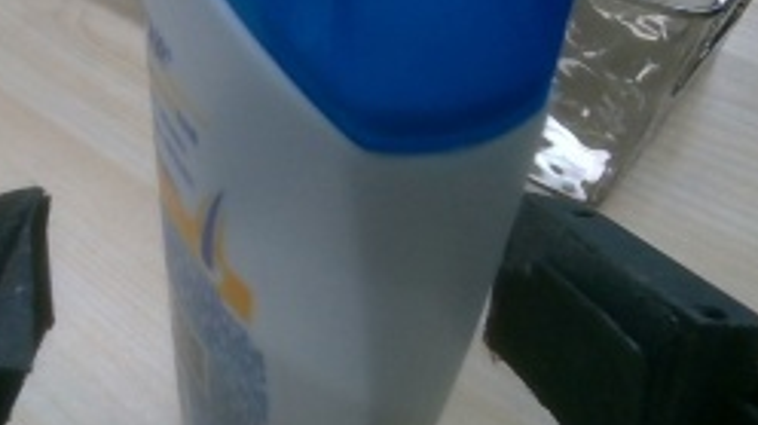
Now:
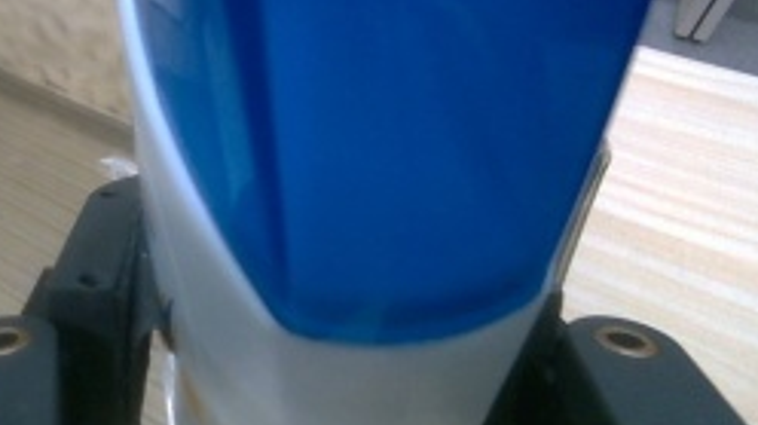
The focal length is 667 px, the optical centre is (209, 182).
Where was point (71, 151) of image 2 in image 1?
out of view
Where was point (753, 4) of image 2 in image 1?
out of view
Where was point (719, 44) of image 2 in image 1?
out of view
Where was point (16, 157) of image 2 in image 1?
out of view
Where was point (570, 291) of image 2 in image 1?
out of view
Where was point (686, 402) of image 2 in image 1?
on the gripper
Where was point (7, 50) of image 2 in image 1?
out of view
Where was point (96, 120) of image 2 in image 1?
out of view
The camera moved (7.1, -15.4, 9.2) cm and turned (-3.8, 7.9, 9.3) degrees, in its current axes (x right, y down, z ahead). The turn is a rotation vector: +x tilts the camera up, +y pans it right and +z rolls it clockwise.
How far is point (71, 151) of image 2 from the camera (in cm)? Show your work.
Match in image 1: out of view, so can't triangulate
Depth ≈ 28.0 cm
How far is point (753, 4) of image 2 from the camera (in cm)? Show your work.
Match in image 1: out of view, so can't triangulate
Depth ≈ 145.4 cm
